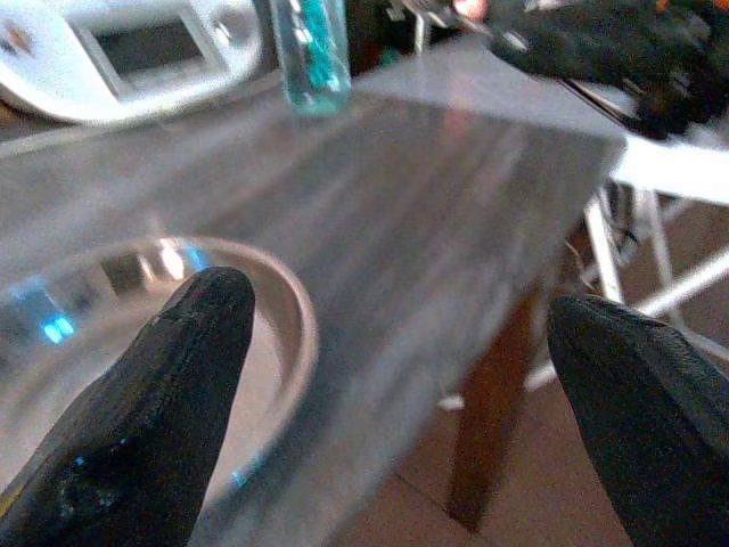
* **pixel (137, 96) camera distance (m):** 0.44
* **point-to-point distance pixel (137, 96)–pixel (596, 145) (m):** 0.42
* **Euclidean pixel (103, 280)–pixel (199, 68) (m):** 0.34
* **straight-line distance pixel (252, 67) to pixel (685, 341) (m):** 0.54
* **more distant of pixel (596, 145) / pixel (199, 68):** pixel (199, 68)
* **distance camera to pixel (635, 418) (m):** 0.07
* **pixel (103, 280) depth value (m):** 0.22
